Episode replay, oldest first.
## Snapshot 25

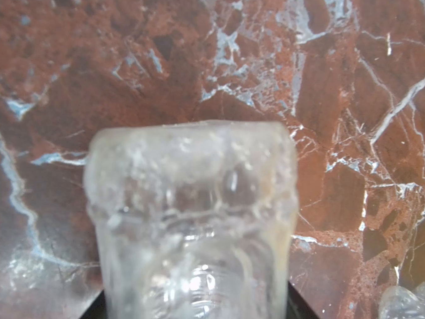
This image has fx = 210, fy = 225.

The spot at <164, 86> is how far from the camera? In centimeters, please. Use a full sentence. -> The spot at <164, 86> is at a depth of 9.2 cm.
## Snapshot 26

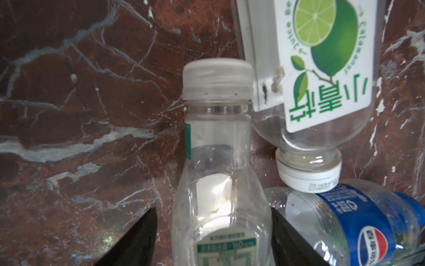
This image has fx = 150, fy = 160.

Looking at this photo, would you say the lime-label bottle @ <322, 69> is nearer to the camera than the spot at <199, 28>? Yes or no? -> yes
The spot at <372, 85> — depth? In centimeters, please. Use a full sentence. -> Relative to the camera, the spot at <372, 85> sits at a depth of 8.1 cm.
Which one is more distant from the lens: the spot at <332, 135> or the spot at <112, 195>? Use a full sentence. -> Between the spot at <332, 135> and the spot at <112, 195>, the one lying at greater depth is the spot at <112, 195>.
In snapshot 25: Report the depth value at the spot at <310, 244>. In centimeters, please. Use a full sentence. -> The image puts the spot at <310, 244> at a depth of 13.9 cm.
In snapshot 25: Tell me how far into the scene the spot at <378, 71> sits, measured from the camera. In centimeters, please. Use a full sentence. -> The image puts the spot at <378, 71> at a depth of 13.8 cm.
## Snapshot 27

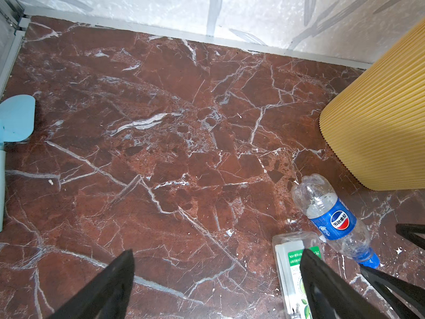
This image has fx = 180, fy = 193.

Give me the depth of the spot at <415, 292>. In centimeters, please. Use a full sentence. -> From where the picture was taken, the spot at <415, 292> is about 16.7 cm away.
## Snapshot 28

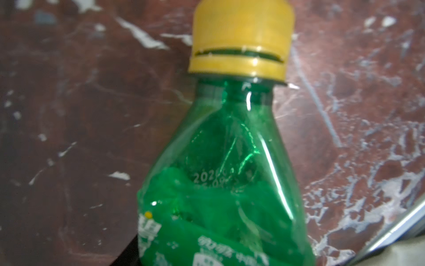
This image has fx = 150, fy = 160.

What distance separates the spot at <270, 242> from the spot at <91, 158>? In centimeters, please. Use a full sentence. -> Measured in 3D, the distance from the spot at <270, 242> to the spot at <91, 158> is 10.0 cm.
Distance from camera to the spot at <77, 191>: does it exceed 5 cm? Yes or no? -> yes
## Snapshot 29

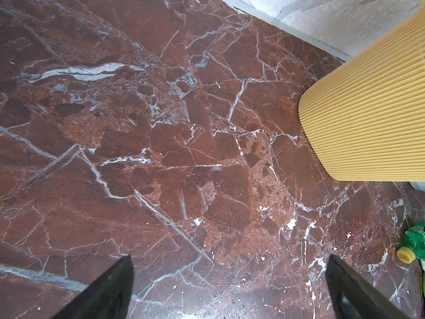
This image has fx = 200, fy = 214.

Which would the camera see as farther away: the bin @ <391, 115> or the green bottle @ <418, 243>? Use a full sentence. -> Between the bin @ <391, 115> and the green bottle @ <418, 243>, the more distant from the lens is the green bottle.
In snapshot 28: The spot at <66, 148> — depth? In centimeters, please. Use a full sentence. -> In camera coordinates, the spot at <66, 148> has a depth of 8.5 cm.
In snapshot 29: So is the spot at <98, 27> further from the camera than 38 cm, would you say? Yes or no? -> no
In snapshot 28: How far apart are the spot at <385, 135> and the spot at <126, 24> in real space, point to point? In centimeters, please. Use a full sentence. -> A straight line from the spot at <385, 135> to the spot at <126, 24> would be 14.7 cm long.
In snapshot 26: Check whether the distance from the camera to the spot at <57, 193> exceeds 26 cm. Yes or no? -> no
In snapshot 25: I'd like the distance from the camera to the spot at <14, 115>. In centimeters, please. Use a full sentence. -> The image puts the spot at <14, 115> at a depth of 7.4 cm.
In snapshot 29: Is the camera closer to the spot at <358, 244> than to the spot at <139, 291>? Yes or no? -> no
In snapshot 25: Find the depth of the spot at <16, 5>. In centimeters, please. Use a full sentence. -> The z-distance from the camera to the spot at <16, 5> is 7.0 cm.
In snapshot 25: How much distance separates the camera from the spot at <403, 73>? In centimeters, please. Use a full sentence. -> In camera coordinates, the spot at <403, 73> has a depth of 14.7 cm.
